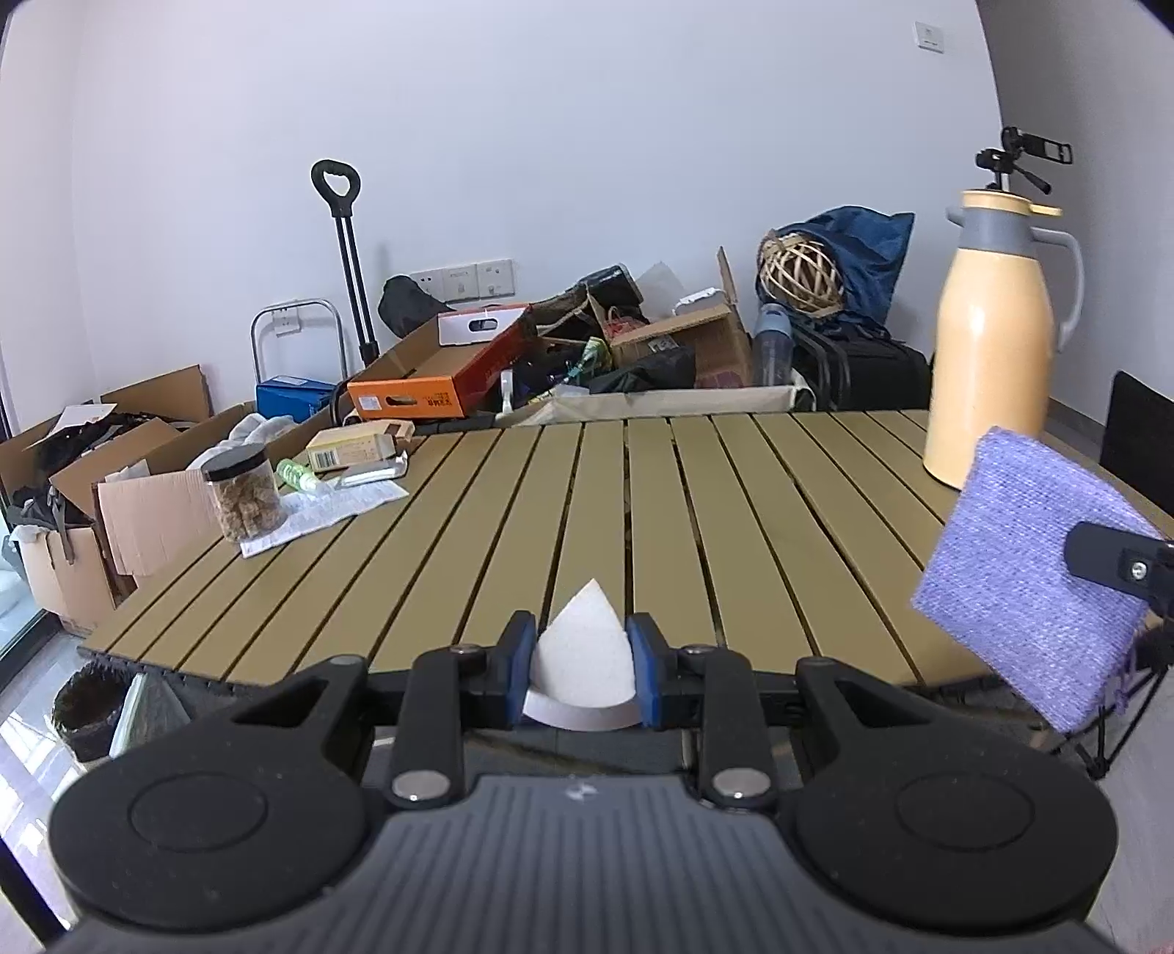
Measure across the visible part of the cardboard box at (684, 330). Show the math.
True span: about 23.4 cm
Opposite edges: (611, 349), (738, 316)
Span in the image = sqrt((738 - 611)^2 + (349 - 316)^2) = 131 px
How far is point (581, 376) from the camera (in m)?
0.93
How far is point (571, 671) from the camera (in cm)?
12.9
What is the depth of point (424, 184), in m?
1.14
